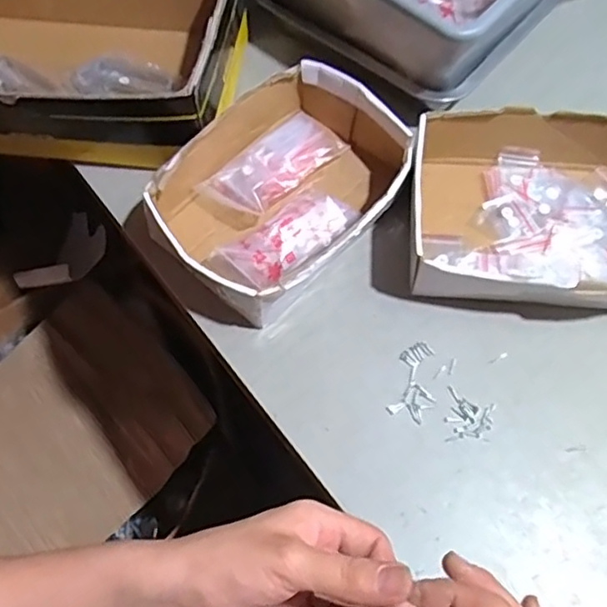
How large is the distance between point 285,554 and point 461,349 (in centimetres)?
27.6

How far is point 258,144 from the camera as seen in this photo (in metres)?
0.60

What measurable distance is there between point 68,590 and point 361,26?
0.56 meters

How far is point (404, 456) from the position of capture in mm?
499

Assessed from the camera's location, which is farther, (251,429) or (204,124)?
(251,429)

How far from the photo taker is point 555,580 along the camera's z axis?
451mm

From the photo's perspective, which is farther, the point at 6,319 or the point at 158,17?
the point at 6,319

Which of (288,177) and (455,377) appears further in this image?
(288,177)

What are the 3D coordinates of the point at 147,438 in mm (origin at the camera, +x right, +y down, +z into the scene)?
(-251, 219, 985)

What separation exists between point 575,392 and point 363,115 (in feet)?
1.08

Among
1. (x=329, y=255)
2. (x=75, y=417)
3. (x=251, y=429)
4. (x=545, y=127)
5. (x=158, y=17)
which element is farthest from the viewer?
(x=75, y=417)

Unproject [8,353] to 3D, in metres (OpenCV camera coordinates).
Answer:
(-0.500, 0.084, 1.036)

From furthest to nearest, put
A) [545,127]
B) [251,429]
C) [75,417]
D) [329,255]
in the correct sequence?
[75,417]
[251,429]
[545,127]
[329,255]

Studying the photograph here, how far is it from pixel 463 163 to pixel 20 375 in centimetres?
79.4

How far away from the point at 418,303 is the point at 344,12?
1.029 ft

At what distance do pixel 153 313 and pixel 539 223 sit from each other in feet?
2.11

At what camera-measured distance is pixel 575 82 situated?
66.8 centimetres

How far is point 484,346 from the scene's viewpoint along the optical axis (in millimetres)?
535

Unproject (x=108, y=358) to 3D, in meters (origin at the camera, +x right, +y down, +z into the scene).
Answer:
(-0.321, 0.091, 1.006)

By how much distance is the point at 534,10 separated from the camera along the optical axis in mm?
653

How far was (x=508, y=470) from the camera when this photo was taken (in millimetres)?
485

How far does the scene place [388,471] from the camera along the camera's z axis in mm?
496

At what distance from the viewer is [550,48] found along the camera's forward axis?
68.6 cm
